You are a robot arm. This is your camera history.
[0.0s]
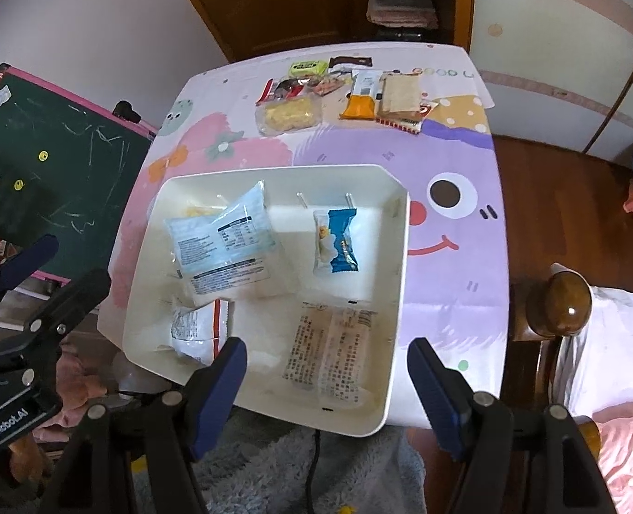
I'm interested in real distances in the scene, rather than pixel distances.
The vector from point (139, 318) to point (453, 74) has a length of 0.63 m.
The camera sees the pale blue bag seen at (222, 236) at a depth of 0.31 m.
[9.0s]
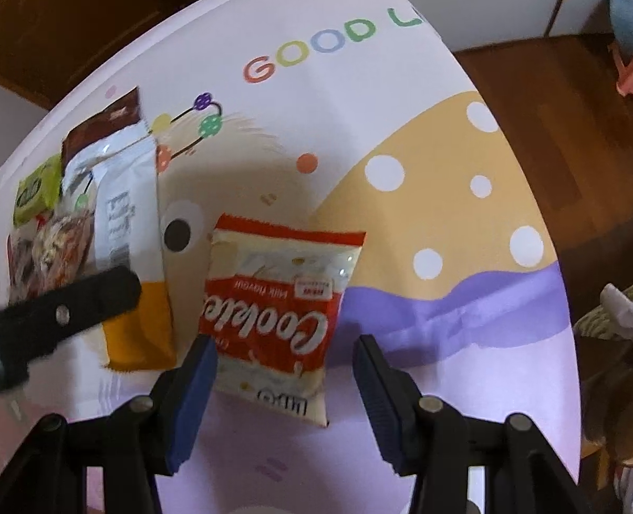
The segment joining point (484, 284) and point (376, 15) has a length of 0.16 m.
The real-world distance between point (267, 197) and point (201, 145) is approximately 0.05 m.
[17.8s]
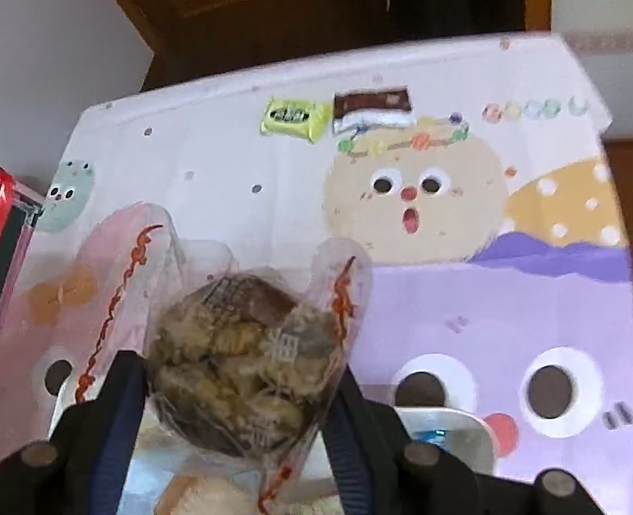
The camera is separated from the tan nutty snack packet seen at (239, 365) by 0.10 m.
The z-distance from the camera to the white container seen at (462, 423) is 0.28 m.
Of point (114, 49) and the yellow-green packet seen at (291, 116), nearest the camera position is the yellow-green packet seen at (291, 116).
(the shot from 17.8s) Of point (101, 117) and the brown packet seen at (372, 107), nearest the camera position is the brown packet seen at (372, 107).
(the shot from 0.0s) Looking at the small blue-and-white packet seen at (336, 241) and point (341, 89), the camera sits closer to the small blue-and-white packet seen at (336, 241).
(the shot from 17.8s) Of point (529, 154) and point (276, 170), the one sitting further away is point (276, 170).
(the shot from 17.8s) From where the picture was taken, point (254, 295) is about 0.11 m away.
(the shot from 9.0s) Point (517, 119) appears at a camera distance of 0.77 m.
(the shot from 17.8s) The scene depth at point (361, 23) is 1.56 m.
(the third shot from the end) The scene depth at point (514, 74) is 0.68 m.
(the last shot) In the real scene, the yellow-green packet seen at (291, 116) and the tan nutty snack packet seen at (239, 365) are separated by 0.43 m, point to point.
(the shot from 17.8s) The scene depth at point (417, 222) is 0.41 m.
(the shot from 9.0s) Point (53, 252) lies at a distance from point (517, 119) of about 1.07 m.
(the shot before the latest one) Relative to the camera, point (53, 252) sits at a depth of 0.15 m.
